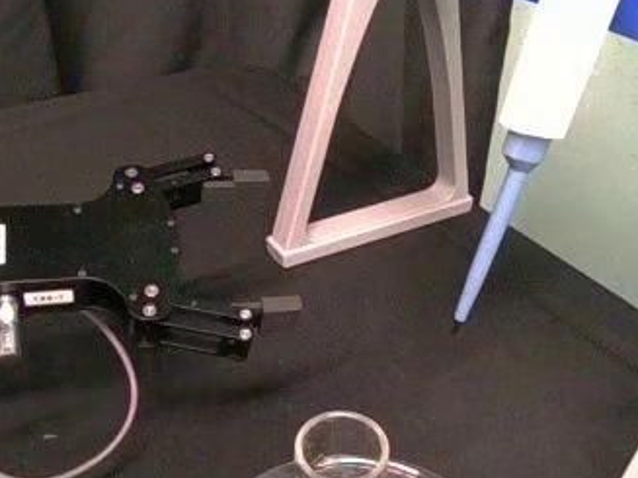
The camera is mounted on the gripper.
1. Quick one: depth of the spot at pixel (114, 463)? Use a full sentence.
The distance between the lens and the spot at pixel (114, 463) is 38.0cm.
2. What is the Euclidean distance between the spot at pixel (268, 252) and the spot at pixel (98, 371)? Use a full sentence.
The straight-line distance between the spot at pixel (268, 252) and the spot at pixel (98, 371) is 15.6cm.
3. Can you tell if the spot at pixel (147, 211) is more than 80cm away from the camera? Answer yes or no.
no
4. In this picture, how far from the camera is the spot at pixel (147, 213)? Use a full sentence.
From the viewpoint of this photo, the spot at pixel (147, 213) is 35.6cm away.
